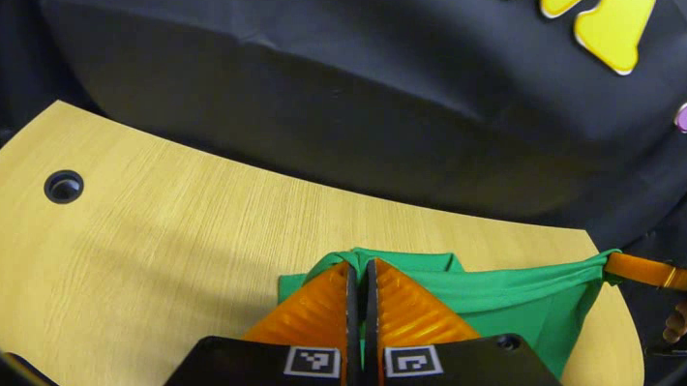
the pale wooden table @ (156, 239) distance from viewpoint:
27.2 cm
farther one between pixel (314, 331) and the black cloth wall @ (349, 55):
The black cloth wall @ (349, 55)
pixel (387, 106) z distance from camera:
33.4 cm
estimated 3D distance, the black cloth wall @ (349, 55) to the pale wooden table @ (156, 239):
29.4 cm
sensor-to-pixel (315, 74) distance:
30.4 cm
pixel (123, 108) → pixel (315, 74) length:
27.7 cm
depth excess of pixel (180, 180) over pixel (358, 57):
4.9 cm
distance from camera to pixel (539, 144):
37.3 cm
